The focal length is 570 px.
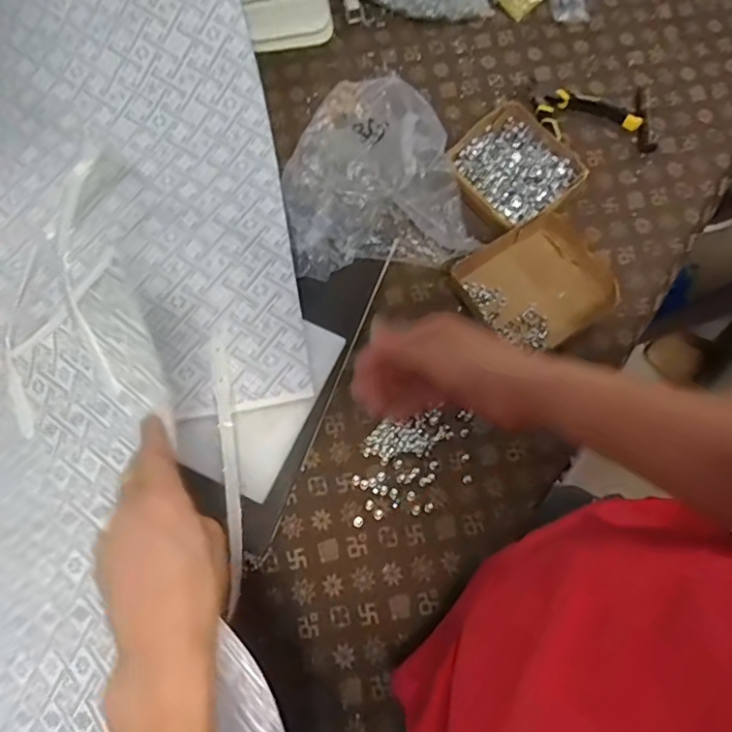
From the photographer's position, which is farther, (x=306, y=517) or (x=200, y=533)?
(x=306, y=517)

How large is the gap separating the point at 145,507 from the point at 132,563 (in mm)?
32

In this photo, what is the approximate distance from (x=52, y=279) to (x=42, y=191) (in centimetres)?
12.3

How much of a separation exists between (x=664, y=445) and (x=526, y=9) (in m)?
0.65

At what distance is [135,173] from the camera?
2.290 ft

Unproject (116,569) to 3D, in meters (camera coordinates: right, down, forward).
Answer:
(-0.147, 0.120, 0.334)

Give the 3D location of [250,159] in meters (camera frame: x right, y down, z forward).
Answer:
(-0.142, -0.253, 0.693)

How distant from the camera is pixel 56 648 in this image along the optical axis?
0.52 meters

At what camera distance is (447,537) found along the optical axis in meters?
0.60

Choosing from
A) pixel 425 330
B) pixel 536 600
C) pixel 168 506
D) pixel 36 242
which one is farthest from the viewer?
pixel 36 242

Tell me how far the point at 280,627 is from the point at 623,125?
72.3cm

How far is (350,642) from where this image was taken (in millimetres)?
581

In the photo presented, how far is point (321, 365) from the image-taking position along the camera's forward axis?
627 millimetres

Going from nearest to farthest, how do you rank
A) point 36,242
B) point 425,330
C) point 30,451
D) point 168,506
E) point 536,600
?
point 168,506
point 536,600
point 425,330
point 30,451
point 36,242

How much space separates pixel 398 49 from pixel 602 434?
58.6 cm

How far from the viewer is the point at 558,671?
30.9cm

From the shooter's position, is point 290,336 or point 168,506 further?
point 290,336

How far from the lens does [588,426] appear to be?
414mm

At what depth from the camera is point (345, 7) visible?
2.500ft

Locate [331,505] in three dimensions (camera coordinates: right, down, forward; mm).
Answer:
(-37, 152, 616)

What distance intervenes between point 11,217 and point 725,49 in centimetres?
94.9

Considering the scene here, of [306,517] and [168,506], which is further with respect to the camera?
[306,517]

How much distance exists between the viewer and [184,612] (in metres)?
0.32
